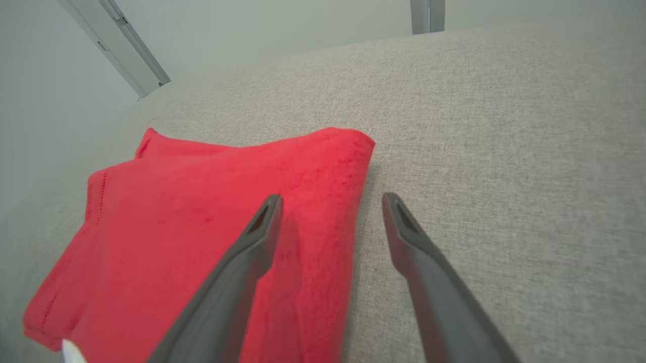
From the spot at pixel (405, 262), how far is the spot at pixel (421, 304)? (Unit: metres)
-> 0.015 m
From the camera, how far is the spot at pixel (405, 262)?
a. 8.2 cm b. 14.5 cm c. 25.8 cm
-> a. 8.2 cm
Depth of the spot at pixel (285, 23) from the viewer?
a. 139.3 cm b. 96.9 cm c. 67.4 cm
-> c. 67.4 cm
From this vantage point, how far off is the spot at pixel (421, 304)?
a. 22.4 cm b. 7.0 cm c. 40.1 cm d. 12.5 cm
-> b. 7.0 cm
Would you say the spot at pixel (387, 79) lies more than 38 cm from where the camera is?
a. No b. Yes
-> a. No
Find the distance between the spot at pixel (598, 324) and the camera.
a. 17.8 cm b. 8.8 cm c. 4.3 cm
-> b. 8.8 cm
